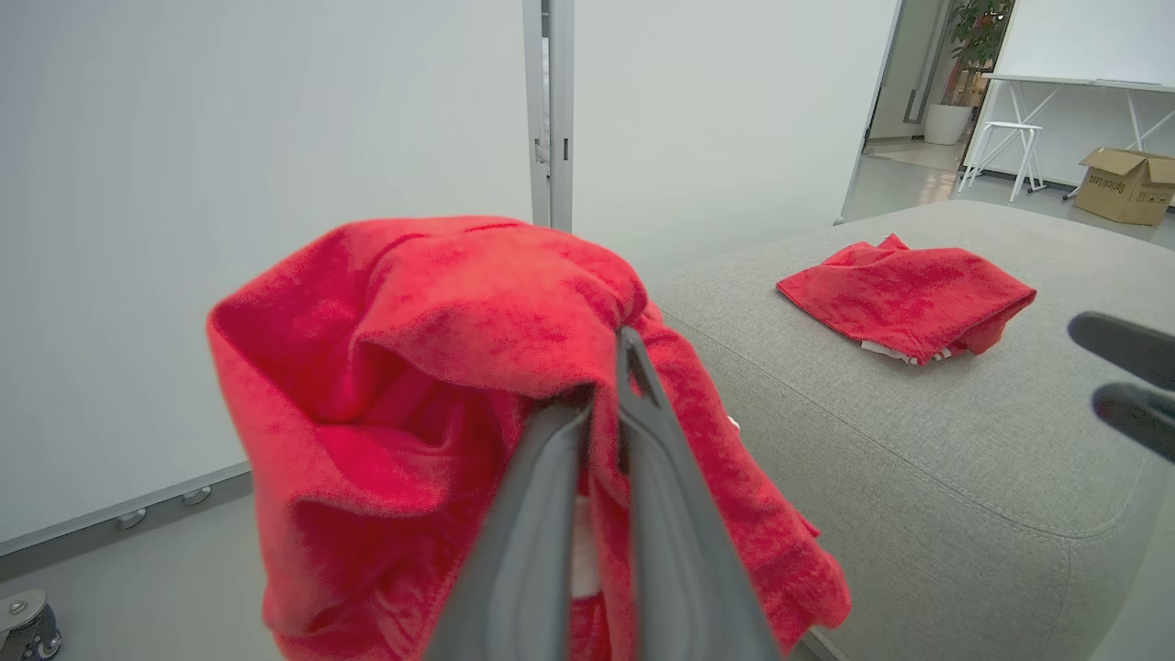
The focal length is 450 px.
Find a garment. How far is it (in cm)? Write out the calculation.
Pixel: (928, 301)
Endpoints: (886, 353), (918, 250)
Span in pixels = √((918 - 886)² + (353 - 250)²) = 108 px
Physical span ≈ 10.6 cm
Distance from the camera = focal length × physical span / span in pixels = 450 × 10.6 / 108 = 44.2 cm
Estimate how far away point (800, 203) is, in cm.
119.9
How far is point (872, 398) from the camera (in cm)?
40.6
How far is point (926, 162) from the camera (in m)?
3.465
